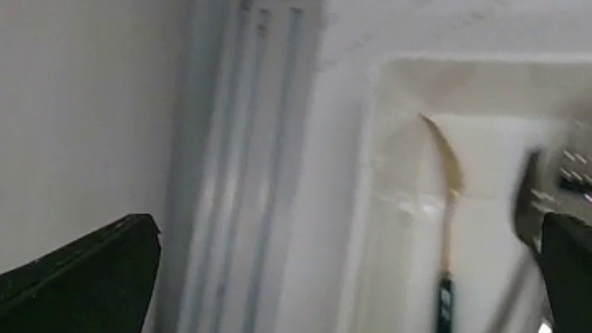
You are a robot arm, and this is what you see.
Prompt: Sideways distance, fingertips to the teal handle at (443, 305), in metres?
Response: right by 0.053

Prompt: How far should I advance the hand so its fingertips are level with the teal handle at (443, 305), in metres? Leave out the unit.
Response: 0.103

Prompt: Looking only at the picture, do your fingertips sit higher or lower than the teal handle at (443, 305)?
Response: higher

